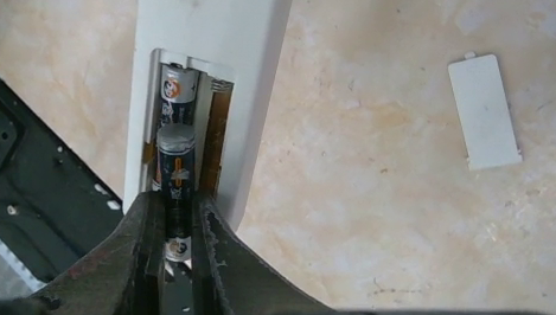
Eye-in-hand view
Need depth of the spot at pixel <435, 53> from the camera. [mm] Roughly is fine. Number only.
302
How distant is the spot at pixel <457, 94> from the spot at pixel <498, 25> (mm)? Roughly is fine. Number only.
41
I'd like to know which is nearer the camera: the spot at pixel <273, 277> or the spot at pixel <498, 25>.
spot at pixel <273, 277>
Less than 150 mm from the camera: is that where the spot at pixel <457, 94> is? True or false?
false
